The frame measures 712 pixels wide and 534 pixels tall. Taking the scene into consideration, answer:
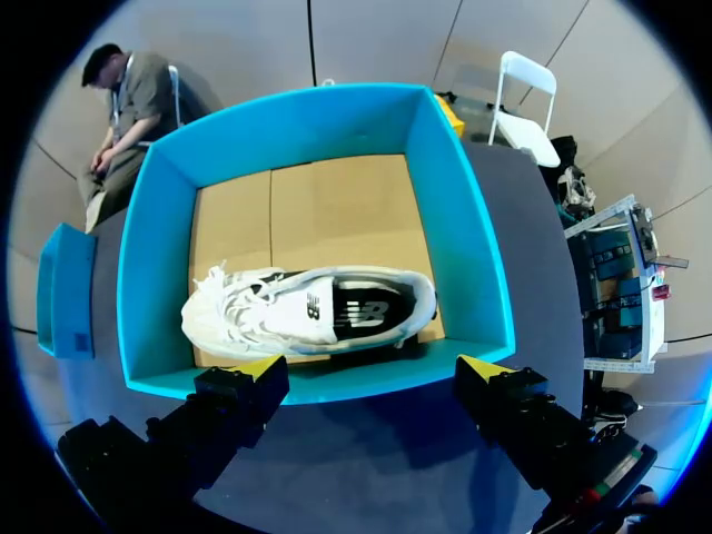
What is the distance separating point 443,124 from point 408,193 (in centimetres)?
13.4

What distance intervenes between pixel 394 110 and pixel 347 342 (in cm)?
27.2

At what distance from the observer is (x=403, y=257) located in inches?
12.02

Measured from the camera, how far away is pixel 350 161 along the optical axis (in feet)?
1.07

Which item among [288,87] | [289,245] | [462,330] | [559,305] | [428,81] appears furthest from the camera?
[428,81]

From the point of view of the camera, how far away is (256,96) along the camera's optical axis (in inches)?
39.15

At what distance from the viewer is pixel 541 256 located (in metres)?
0.33

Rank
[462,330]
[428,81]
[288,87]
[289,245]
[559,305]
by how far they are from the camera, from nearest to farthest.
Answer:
1. [462,330]
2. [289,245]
3. [559,305]
4. [288,87]
5. [428,81]

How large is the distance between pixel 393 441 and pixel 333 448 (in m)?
0.08

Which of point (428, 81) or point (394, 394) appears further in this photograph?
point (428, 81)

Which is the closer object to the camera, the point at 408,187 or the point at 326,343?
the point at 326,343

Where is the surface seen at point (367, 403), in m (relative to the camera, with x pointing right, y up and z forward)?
(-0.005, -0.165, 0.266)

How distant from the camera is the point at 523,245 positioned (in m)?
0.33

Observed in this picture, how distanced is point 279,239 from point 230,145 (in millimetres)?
153

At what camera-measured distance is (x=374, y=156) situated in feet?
1.09

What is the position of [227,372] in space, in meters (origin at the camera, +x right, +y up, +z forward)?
(-0.056, -0.038, 0.072)

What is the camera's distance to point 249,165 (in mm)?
289

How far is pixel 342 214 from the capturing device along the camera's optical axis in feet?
1.02

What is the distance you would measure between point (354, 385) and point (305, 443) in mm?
196

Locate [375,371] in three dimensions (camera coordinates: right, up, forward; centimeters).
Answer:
(0.3, -8.2, 18.5)

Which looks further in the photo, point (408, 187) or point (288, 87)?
point (288, 87)

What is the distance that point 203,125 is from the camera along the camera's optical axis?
0.606 ft

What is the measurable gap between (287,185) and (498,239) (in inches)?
13.17
